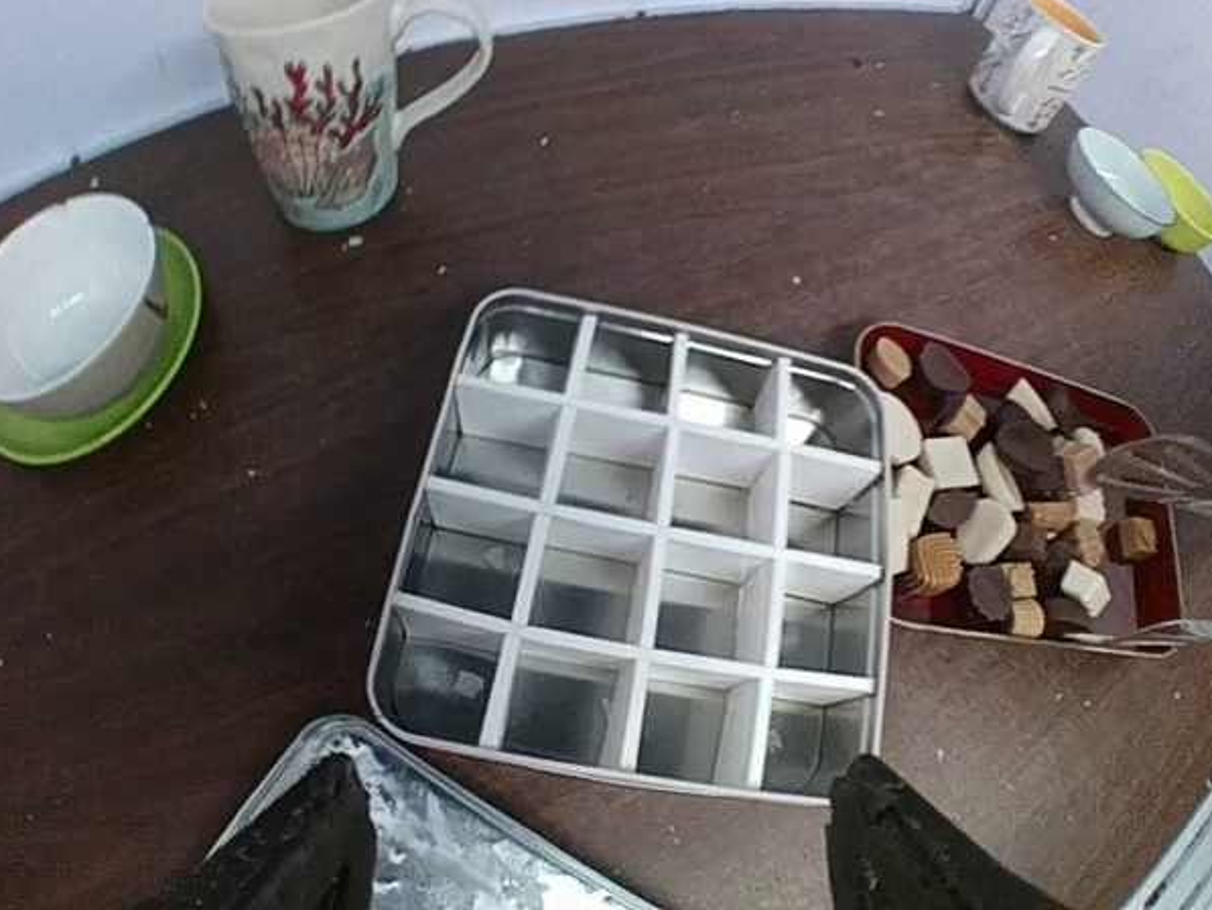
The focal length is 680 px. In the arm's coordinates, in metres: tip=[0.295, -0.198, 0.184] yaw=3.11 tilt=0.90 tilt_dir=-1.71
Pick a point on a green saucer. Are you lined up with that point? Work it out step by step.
Green saucer: at (19, 437)
Where the gripper would land, going straight down: (538, 775)
Gap right in the picture ≈ -0.273 m
Gap up in the picture ≈ 0.121 m
Picture right, in the arm's axes = (cos(yaw), sin(yaw)) = (cos(3.11), sin(3.11)) = (-1.000, 0.032)
Picture up, in the arm's axes = (-sin(yaw), cos(yaw)) = (-0.032, -1.000)
Move = gap right × picture right + gap up × picture up = -0.273 × (-1.000, 0.032) + 0.121 × (-0.032, -1.000) = (0.269, -0.130) m
New position = tip + move = (0.295, -0.198) + (0.269, -0.130) = (0.564, -0.328) m
Length of the move = √(0.269² + (-0.130)²) = 0.299 m
Lined up (within 0.02 m)? 0.299 ≥ 0.02, so no
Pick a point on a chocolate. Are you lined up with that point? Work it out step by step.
Chocolate: at (945, 376)
Where the gripper would land, going straight down: (538, 775)
Gap right in the picture ≈ 0.208 m
Gap up in the picture ≈ 0.192 m
Picture right, in the arm's axes = (cos(yaw), sin(yaw)) = (cos(3.11), sin(3.11)) = (-1.000, 0.032)
Picture up, in the arm's axes = (-sin(yaw), cos(yaw)) = (-0.032, -1.000)
Move = gap right × picture right + gap up × picture up = 0.208 × (-1.000, 0.032) + 0.192 × (-0.032, -1.000) = (-0.214, -0.185) m
New position = tip + move = (0.295, -0.198) + (-0.214, -0.185) = (0.081, -0.383) m
Length of the move = √((-0.214)² + (-0.185)²) = 0.283 m
Lined up (within 0.02 m)? 0.283 ≥ 0.02, so no
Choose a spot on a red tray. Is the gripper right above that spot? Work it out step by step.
Red tray: at (1148, 590)
Where the gripper would land, going straight down: (538, 775)
Gap right in the picture ≈ 0.363 m
Gap up in the picture ≈ 0.072 m
Picture right, in the arm's axes = (cos(yaw), sin(yaw)) = (cos(3.11), sin(3.11)) = (-1.000, 0.032)
Picture up, in the arm's axes = (-sin(yaw), cos(yaw)) = (-0.032, -1.000)
Move = gap right × picture right + gap up × picture up = 0.363 × (-1.000, 0.032) + 0.072 × (-0.032, -1.000) = (-0.365, -0.060) m
New position = tip + move = (0.295, -0.198) + (-0.365, -0.060) = (-0.070, -0.258) m
Length of the move = √((-0.365)² + (-0.060)²) = 0.370 m
Lined up (within 0.02 m)? 0.370 ≥ 0.02, so no
